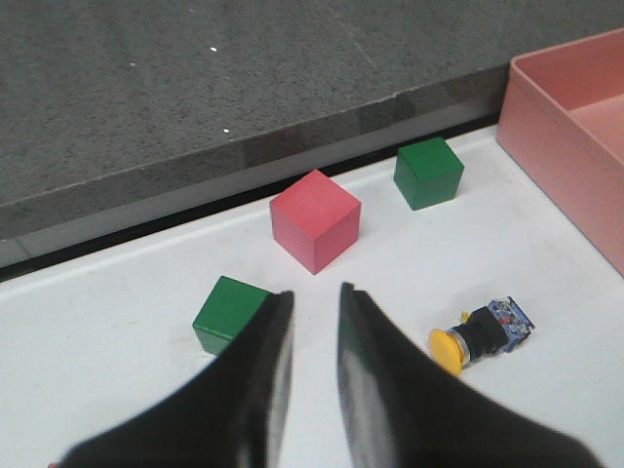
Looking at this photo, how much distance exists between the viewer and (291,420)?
0.377 m

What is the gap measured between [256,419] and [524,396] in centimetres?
37.5

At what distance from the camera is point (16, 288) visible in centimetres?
45.6

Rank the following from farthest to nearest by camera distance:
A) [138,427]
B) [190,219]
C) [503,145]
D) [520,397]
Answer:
[503,145]
[190,219]
[520,397]
[138,427]

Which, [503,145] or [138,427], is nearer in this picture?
[138,427]

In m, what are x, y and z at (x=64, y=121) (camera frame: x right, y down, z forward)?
(-0.235, -0.086, 0.456)

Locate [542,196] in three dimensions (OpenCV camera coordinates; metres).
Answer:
(0.242, -0.017, 0.507)

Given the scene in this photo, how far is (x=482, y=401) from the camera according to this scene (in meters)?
0.069

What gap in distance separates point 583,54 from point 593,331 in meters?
0.286

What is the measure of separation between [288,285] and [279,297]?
1.111ft

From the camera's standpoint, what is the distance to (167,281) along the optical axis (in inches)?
17.95

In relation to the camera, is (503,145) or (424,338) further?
(503,145)

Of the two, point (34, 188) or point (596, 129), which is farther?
point (596, 129)

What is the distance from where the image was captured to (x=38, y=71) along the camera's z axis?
1.674 feet

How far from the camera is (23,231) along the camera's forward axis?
41.9cm

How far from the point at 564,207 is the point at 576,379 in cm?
17.4

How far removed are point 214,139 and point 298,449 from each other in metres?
0.267

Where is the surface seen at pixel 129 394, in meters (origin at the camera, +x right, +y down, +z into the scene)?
(-0.149, 0.148, 0.392)

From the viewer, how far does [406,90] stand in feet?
1.544

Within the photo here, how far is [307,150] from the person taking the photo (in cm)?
48.8

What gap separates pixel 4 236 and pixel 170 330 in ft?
0.532

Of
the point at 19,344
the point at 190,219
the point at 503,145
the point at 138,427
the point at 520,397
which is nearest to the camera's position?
the point at 138,427

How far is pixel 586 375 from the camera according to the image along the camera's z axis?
1.285 ft
